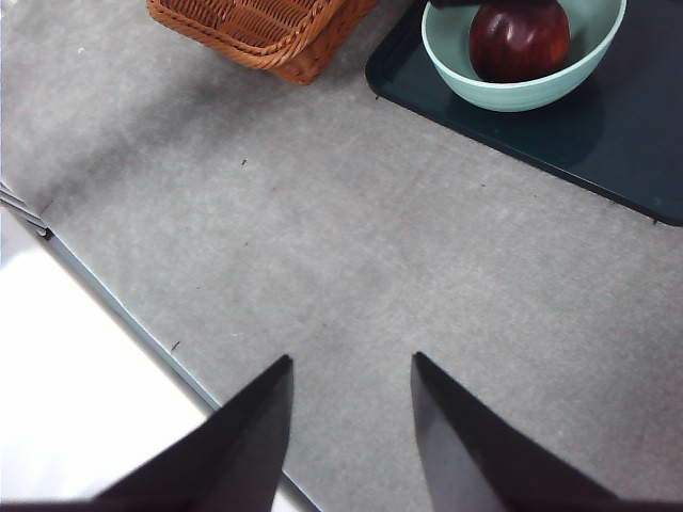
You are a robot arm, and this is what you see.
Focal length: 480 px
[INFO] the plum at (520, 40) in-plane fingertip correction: Right: 4.1 in, then up: 3.5 in
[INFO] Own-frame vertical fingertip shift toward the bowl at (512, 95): Up
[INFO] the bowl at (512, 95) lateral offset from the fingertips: Right: 3.7 in
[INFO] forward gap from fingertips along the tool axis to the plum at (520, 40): 8.6 in
